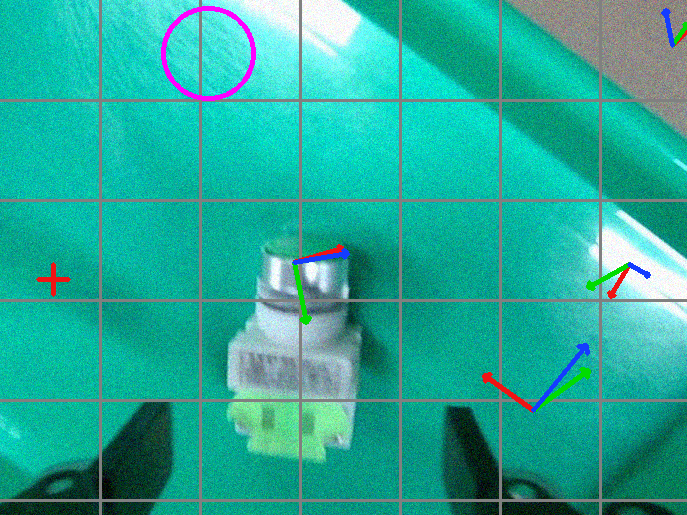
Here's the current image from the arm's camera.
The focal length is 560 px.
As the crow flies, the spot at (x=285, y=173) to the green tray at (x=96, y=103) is 2.5 inches.
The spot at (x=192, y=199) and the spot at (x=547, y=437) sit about 5.5 inches from each other.
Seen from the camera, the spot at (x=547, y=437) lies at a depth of 7.3 inches.
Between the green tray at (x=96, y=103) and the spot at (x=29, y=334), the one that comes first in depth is the green tray at (x=96, y=103).
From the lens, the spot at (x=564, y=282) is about 6.7 inches away.
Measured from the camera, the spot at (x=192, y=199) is 7.0 inches away.
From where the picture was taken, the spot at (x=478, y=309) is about 7.0 inches away.
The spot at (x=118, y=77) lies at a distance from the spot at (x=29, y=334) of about 3.9 inches.
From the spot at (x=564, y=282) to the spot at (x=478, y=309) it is 1.1 inches.
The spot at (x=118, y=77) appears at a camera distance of 6.7 inches.
